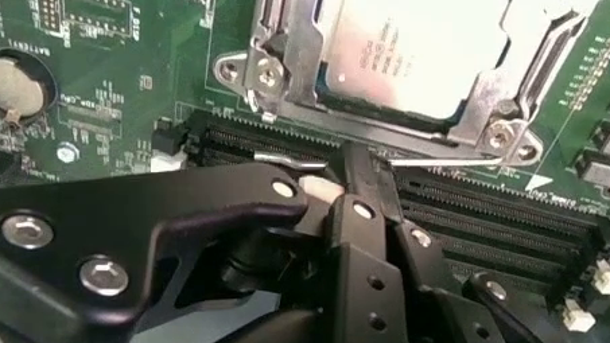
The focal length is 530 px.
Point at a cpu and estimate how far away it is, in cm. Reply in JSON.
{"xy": [424, 18], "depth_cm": 13.6}
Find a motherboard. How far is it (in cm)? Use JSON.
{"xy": [96, 28], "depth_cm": 15.7}
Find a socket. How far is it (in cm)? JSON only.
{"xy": [283, 43], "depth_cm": 14.9}
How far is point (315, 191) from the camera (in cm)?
12.6
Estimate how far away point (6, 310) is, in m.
0.07
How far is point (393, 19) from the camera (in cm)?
13.7
